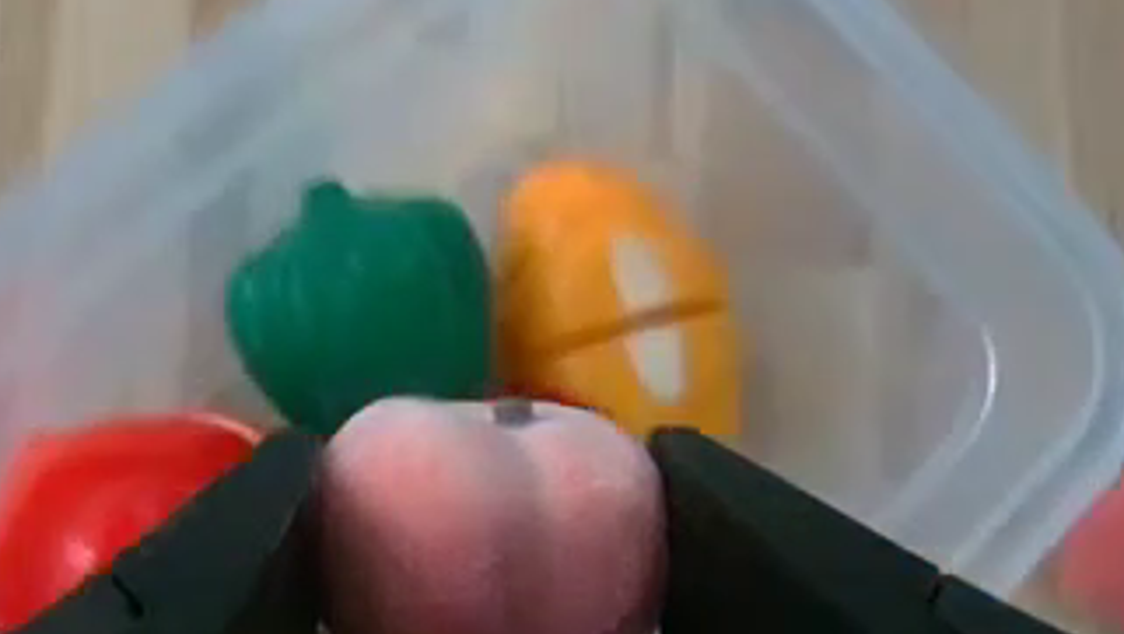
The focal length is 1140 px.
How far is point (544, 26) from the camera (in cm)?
24.5
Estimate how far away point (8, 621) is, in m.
0.177
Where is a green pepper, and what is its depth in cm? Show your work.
Location: (365, 292)
Edge pixels: (225, 308), (488, 308)
Size in pixels = 488 - 225 = 263 px
Real size ≈ 4.6 cm
Depth = focal length · real size / size in pixels = 1140 · 4.6 / 263 = 19.9 cm
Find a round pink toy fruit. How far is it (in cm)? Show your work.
Location: (488, 495)
Edge pixels: (323, 572), (663, 572)
Size in pixels = 663 - 323 = 340 px
Real size ≈ 2.8 cm
Depth = focal length · real size / size in pixels = 1140 · 2.8 / 340 = 9.4 cm
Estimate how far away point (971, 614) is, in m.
0.069
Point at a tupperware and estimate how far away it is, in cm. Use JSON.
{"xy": [590, 1], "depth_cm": 24.7}
